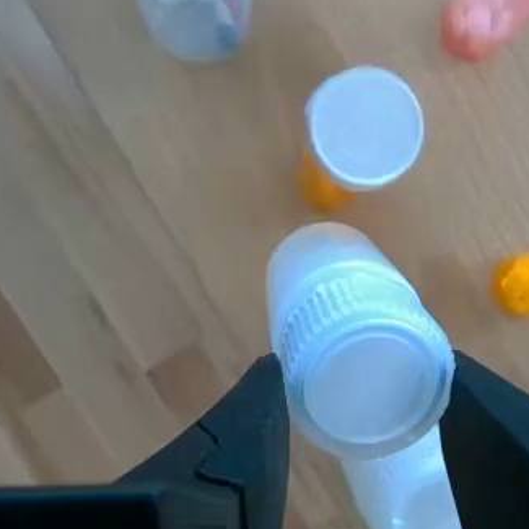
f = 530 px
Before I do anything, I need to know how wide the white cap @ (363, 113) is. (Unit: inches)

1.0 in

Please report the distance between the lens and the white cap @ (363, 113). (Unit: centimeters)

11.6 cm

